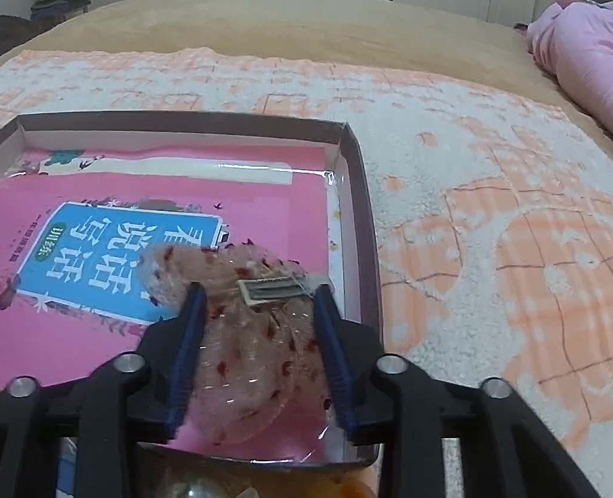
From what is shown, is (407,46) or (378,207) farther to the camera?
(407,46)

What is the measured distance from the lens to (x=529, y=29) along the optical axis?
3.126ft

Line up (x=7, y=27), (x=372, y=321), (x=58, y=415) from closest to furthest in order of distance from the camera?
1. (x=58, y=415)
2. (x=372, y=321)
3. (x=7, y=27)

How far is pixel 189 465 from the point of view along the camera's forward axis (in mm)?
99

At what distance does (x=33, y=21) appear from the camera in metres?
1.07

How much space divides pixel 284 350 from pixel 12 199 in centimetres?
25.0

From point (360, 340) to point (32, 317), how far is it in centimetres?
17.4

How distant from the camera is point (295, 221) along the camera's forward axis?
0.23m

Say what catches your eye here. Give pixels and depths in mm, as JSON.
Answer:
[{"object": "sheer red-speckled bow clip", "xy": [252, 332], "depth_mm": 126}, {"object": "shallow brown box", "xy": [366, 200], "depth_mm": 195}]

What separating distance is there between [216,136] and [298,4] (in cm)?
93.5

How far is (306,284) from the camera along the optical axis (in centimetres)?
14.3

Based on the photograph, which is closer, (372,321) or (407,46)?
(372,321)

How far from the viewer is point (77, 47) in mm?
528

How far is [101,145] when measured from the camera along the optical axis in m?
0.26

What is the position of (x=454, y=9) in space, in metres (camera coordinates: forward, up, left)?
(1.975, 1.603, -1.102)

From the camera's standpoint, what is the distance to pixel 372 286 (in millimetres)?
160

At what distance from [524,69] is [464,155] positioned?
63.8 centimetres

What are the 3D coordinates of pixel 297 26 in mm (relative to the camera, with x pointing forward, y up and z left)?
(672, 471, 8)
